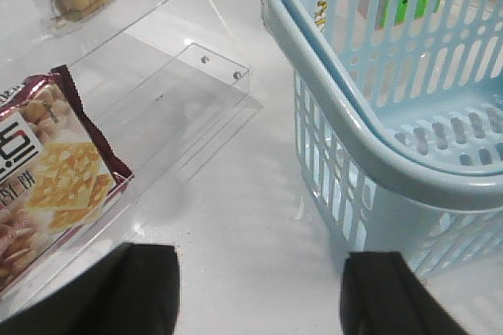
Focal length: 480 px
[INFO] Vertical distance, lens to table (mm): 364
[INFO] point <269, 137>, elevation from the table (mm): 0
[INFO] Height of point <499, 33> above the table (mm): 88
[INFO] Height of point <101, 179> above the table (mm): 43
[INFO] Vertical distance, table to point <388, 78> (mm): 65
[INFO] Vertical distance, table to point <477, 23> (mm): 105
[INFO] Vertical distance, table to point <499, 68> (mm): 34
